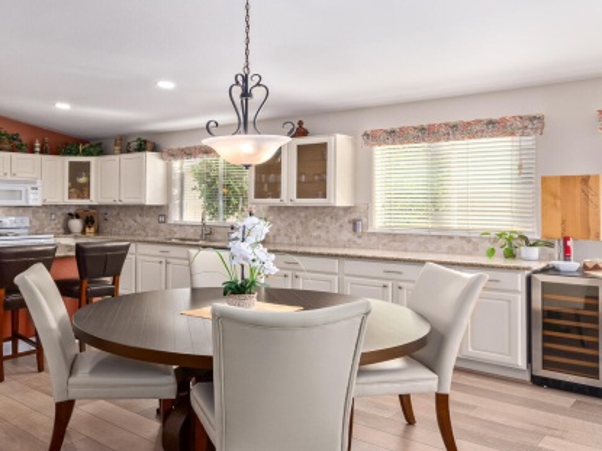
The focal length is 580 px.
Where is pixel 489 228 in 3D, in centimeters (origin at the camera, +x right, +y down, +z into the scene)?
(143, 1, 488)

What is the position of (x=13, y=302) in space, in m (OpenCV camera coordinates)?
(-1.88, 0.51, 3.56)

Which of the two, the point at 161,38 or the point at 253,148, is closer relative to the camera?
the point at 253,148

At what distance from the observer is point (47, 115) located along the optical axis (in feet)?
20.7

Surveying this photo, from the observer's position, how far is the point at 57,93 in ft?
17.6

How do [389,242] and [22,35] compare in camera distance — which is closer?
[22,35]

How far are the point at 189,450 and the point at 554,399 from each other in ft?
8.03

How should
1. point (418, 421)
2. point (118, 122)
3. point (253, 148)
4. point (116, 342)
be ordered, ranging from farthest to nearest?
point (118, 122)
point (418, 421)
point (253, 148)
point (116, 342)

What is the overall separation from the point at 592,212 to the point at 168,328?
3309 mm

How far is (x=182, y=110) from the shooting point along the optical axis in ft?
18.9

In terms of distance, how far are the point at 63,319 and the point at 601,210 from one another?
3665 mm

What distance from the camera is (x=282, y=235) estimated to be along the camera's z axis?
5.93 metres

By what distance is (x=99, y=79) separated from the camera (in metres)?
4.83

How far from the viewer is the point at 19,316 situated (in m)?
4.35

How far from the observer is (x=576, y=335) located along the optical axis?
409 centimetres

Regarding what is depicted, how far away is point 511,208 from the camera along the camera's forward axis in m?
4.79

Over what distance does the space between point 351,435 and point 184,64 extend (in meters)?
2.87

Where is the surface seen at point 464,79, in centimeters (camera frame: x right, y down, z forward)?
(116, -107, 446)

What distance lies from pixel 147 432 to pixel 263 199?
3070 mm

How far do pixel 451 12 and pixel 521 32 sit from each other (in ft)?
1.66

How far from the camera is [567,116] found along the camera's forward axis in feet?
14.9

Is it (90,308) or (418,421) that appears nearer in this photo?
(90,308)

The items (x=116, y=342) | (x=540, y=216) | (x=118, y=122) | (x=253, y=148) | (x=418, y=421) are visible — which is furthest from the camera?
(x=118, y=122)
